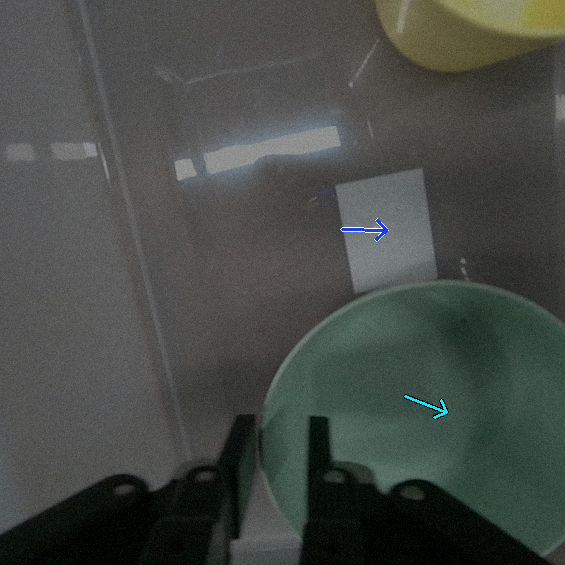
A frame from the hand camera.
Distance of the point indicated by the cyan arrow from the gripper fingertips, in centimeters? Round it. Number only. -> 8
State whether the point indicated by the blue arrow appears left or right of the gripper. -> right
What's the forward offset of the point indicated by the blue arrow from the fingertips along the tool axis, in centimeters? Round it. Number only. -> 3
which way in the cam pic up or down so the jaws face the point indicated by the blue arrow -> up
